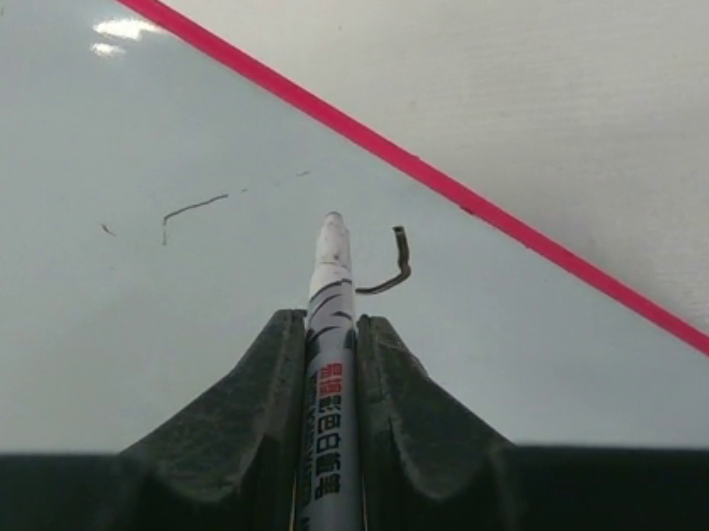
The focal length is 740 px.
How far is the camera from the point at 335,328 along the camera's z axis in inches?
5.09

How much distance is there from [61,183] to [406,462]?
0.159 meters

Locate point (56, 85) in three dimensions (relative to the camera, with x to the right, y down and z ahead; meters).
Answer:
(-0.079, -0.048, 0.192)

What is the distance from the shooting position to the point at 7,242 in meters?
0.202

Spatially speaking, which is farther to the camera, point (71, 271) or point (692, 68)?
point (692, 68)

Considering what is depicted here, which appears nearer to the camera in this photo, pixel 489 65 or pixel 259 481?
pixel 259 481

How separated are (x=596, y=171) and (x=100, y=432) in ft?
0.756

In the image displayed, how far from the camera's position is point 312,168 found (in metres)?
0.211

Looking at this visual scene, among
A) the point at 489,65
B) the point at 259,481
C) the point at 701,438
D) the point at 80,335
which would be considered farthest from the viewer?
the point at 489,65

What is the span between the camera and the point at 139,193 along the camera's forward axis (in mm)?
204

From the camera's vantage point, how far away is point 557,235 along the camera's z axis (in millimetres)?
330

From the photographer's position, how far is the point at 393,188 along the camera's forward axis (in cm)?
21.7

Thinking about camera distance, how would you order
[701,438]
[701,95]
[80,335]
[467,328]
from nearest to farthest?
[80,335] < [467,328] < [701,438] < [701,95]

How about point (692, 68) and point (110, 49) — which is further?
point (692, 68)

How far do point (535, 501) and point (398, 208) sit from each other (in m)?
0.189

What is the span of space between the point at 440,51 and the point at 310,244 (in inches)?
7.62

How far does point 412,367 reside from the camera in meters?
0.110

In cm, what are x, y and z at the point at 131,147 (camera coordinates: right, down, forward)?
(-6.1, -3.2, 20.0)

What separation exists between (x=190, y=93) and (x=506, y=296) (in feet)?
0.375

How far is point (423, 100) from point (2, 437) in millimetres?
248

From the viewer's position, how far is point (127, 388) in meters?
0.221

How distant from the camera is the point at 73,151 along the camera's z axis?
19.8cm

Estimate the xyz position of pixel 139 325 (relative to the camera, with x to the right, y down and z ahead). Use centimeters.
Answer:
(-6.3, 1.8, 21.6)
